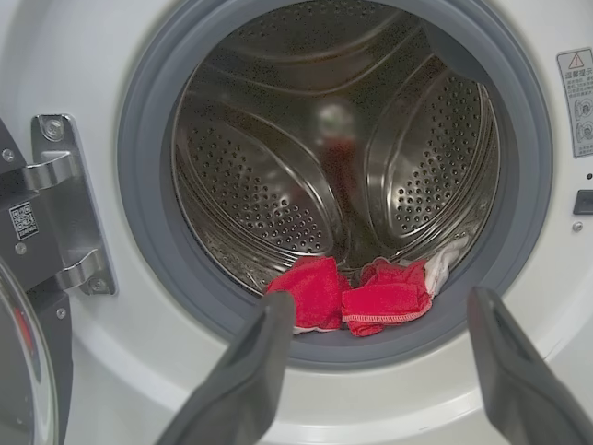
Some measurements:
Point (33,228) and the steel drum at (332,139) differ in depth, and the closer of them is point (33,228).
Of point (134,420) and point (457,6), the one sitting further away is point (134,420).
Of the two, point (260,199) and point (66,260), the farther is point (260,199).
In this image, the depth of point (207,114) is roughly 71.9 cm.
